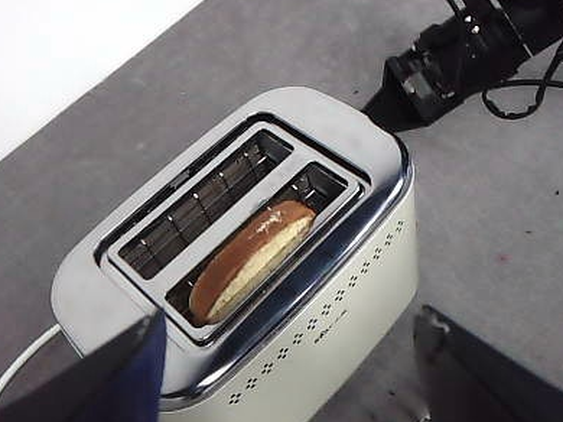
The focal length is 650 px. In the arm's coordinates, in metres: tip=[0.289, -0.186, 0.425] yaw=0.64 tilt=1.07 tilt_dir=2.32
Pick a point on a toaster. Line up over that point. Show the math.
Toaster: at (296, 312)
Where the gripper would land: below the picture
Error right in the picture ≈ -0.045 m
Error up in the picture ≈ 0.141 m
Picture right, in the arm's axes = (cos(yaw), sin(yaw)) = (cos(0.64), sin(0.64)) = (0.802, 0.597)
Picture up, in the arm's axes = (-sin(yaw), cos(yaw)) = (-0.597, 0.802)
Move = error right · picture right + error up · picture up = -0.045 · (0.802, 0.597) + 0.141 · (-0.597, 0.802) = (-0.120, 0.086) m
New position = tip + move = (0.289, -0.186) + (-0.120, 0.086) = (0.169, -0.100) m
Length of the move = √((-0.120)² + 0.086²) = 0.148 m
Lined up already (within 0.02 m)? 0.148 ≥ 0.02, so no
